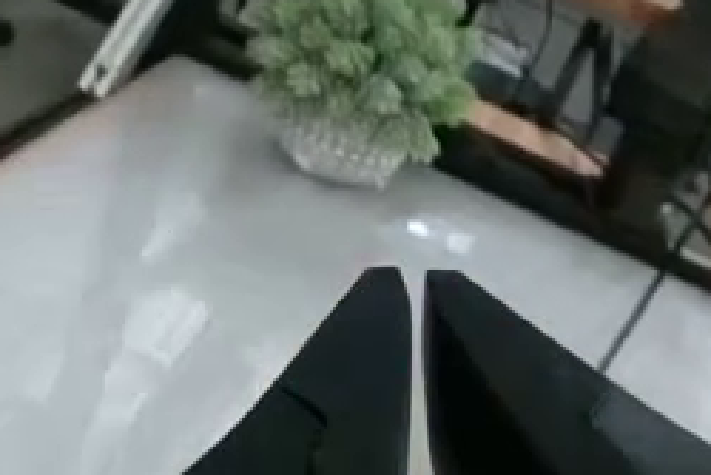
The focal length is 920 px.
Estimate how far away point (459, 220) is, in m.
0.634
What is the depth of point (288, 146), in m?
0.604
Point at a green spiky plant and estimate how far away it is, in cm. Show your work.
Position in the image: (359, 49)
Edge pixels: (249, 0), (463, 76)
Size in the image = sqrt((463 - 249)^2 + (76 - 0)^2) = 227 px
Physical size ≈ 14.1 cm
Depth = focal length * physical size / size in the image = 920 * 14.1 / 227 = 57.1 cm
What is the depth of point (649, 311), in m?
0.611
